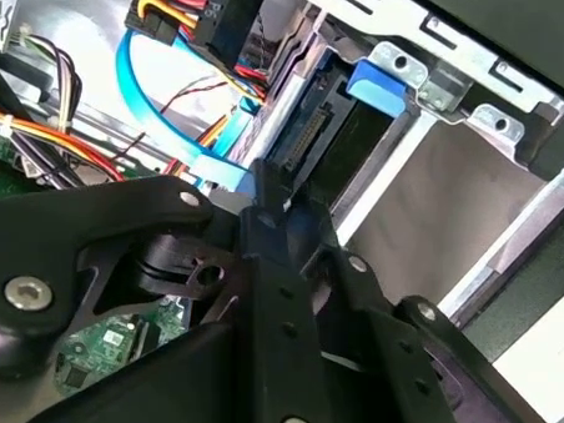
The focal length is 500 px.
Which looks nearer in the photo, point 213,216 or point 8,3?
point 213,216

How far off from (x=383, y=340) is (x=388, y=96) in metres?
0.074

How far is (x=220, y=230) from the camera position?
0.116 m

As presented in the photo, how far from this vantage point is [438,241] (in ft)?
0.759

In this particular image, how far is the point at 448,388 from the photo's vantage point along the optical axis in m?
0.108

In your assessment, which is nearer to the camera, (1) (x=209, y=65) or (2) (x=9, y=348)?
(2) (x=9, y=348)

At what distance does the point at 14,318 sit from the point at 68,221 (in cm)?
2.5

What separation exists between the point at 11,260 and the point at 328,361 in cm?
5.8

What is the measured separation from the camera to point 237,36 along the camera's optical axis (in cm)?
12.6

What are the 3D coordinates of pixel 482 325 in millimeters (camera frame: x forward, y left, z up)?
(163, -65, -37)

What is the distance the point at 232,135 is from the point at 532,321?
0.469 feet

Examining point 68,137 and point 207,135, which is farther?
point 207,135

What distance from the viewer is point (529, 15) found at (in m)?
0.122

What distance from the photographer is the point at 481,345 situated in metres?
0.167

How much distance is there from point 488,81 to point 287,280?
3.16 inches

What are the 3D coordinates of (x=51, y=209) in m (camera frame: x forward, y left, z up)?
(0.086, 0.041, 0.000)

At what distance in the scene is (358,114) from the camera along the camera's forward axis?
153 millimetres

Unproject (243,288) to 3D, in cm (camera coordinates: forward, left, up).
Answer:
(9.3, 0.7, -1.5)

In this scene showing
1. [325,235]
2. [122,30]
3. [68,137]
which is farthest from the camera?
[122,30]

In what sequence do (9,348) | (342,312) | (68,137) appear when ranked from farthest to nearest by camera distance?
(68,137) > (342,312) > (9,348)

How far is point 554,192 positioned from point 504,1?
0.059 metres

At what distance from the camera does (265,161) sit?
0.154 m

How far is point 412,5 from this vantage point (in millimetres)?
124
